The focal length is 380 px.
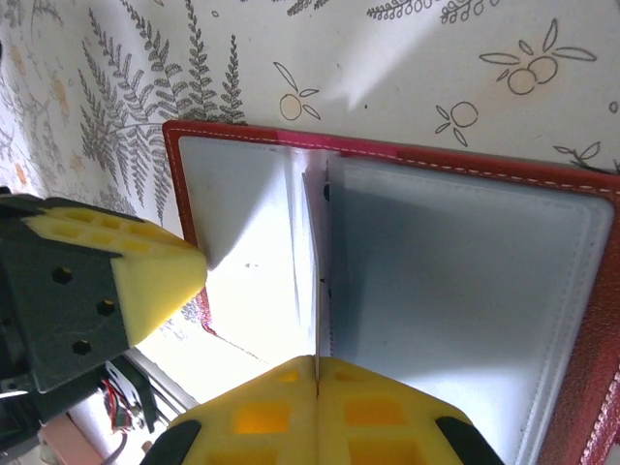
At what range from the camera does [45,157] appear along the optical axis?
280 millimetres

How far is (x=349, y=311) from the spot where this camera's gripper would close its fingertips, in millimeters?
35

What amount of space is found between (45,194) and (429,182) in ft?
1.106

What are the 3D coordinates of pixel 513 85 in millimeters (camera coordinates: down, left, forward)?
(-30, -41, 76)

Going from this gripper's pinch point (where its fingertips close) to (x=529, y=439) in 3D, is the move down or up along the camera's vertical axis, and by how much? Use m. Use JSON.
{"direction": "down", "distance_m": 0.019}

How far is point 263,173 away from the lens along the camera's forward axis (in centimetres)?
12.9

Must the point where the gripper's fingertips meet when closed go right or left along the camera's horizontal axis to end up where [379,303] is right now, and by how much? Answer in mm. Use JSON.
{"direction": "right", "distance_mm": 19}

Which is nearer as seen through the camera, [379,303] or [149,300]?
[379,303]

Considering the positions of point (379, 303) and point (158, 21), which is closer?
point (379, 303)

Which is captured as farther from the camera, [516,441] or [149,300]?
[149,300]

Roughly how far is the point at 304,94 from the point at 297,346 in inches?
3.84

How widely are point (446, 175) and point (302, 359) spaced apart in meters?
0.055

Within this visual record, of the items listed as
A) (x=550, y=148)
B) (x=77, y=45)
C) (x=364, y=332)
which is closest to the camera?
(x=550, y=148)

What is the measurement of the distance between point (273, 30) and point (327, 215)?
5.6 cm

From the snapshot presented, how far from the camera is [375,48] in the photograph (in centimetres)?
9.2

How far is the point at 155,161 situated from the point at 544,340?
16.8 centimetres

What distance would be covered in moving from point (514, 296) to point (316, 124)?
7.0 cm

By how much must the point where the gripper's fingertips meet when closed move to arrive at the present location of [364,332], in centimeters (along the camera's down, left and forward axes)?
(-0.2, -1.6, 3.2)

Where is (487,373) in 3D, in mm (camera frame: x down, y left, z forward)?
(38, -47, 100)

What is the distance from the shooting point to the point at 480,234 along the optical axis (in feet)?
0.292

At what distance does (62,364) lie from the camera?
0.132 meters

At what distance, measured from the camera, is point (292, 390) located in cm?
7.4

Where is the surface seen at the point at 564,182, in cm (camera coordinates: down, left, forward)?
(-1.0, -5.1, 7.6)

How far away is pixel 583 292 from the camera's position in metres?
0.079

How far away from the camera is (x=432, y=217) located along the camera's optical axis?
3.75 inches

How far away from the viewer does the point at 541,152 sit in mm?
78

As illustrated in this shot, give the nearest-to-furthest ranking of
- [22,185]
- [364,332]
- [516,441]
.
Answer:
[516,441], [364,332], [22,185]
